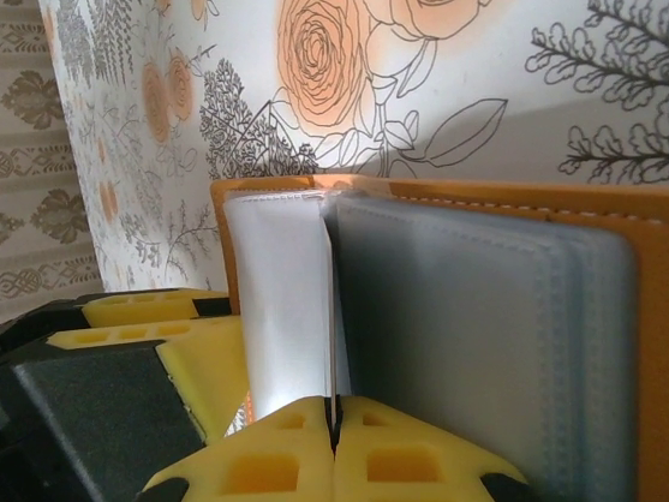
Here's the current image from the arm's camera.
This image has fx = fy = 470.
closer one (point (260,84), point (172,181)) = point (260,84)
closer one (point (473,87), point (330,87)) = point (473,87)
closer one (point (416,330), point (262,332)) = point (416,330)
